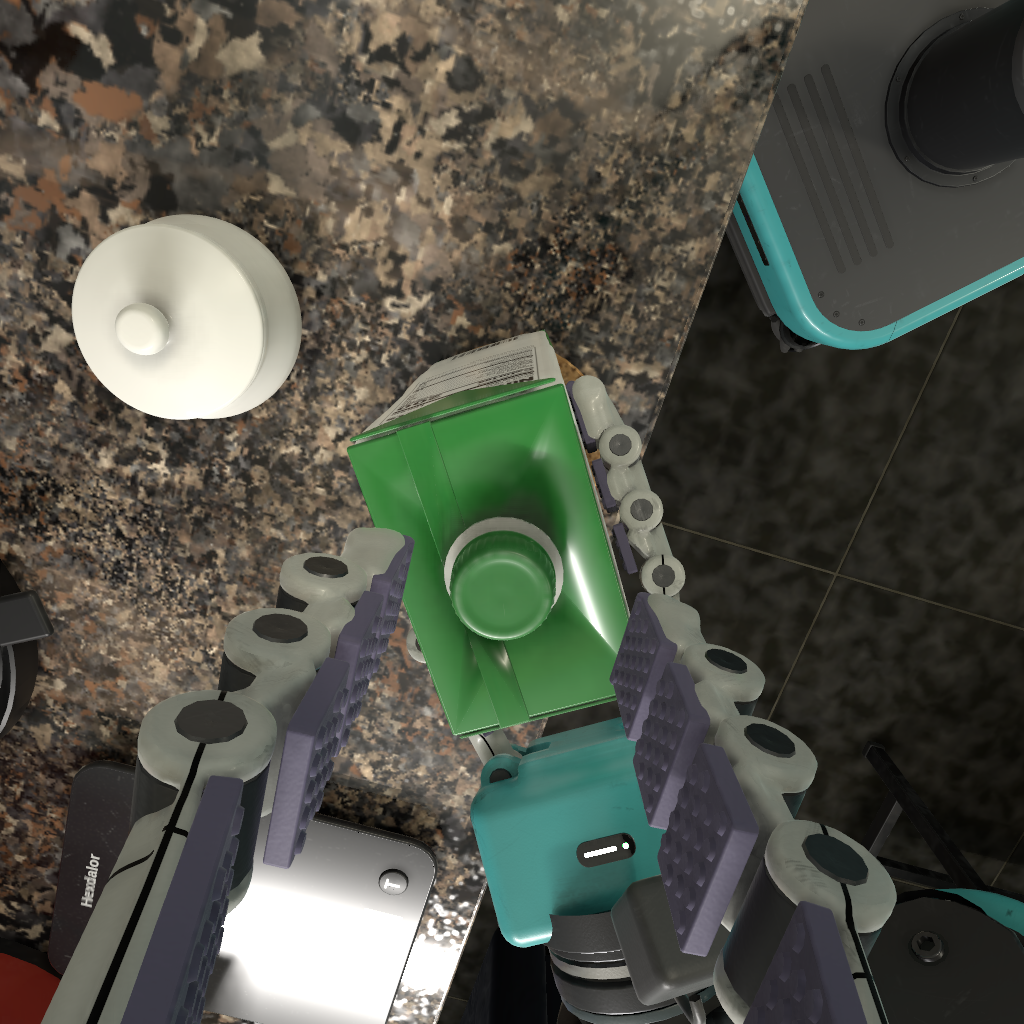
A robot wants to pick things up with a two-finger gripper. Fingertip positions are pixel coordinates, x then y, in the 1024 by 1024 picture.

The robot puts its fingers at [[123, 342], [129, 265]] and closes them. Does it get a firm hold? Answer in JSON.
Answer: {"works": false, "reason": "too_narrow"}

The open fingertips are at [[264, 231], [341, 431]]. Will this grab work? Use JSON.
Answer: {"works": false, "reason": "slips"}

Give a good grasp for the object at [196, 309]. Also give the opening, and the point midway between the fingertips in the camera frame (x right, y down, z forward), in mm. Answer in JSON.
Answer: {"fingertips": [[154, 206], [190, 420]], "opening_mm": 90, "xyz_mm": [-147, -84, 329]}

